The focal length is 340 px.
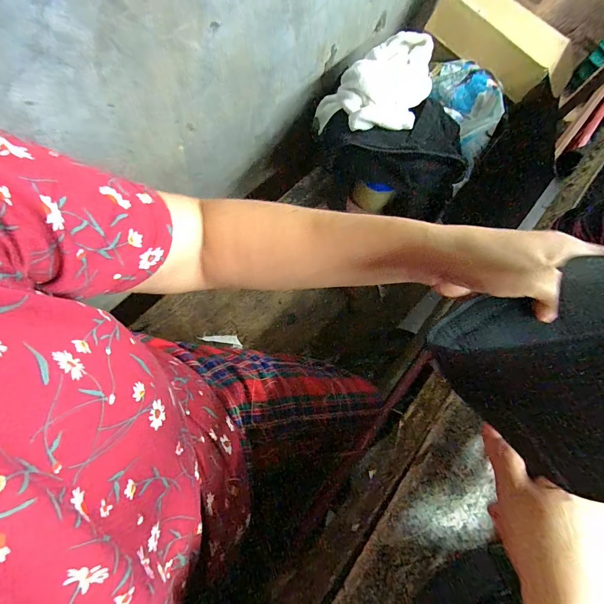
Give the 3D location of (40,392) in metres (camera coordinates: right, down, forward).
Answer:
(-0.131, 0.045, 0.169)

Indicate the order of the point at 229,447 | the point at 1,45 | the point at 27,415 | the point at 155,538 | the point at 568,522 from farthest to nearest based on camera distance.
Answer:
1. the point at 229,447
2. the point at 1,45
3. the point at 155,538
4. the point at 568,522
5. the point at 27,415

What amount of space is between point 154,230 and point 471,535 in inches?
14.10

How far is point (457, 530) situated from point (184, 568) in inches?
9.19

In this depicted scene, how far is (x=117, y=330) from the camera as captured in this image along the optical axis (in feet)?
0.804

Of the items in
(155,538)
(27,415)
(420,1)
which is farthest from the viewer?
(420,1)

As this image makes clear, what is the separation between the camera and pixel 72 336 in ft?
0.663

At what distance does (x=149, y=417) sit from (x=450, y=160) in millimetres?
529

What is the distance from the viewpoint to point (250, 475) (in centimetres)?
42.1

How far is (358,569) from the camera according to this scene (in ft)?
0.918

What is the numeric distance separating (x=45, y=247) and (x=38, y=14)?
248mm

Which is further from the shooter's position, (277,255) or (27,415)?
(277,255)

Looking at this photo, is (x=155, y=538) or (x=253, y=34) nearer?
(x=155, y=538)

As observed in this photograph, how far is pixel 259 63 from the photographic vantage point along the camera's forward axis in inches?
21.07

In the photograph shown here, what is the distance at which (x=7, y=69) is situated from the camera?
28.8 centimetres

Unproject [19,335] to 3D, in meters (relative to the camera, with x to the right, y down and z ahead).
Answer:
(-0.142, 0.017, 0.170)

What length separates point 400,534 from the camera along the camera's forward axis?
284 millimetres

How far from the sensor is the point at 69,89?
1.106ft

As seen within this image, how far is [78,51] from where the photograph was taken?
322 mm

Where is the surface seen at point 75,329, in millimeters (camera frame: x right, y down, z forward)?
(-138, 17, 205)

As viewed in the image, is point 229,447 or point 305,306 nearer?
point 229,447

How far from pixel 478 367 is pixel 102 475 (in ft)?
0.828

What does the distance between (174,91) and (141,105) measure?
4.9cm
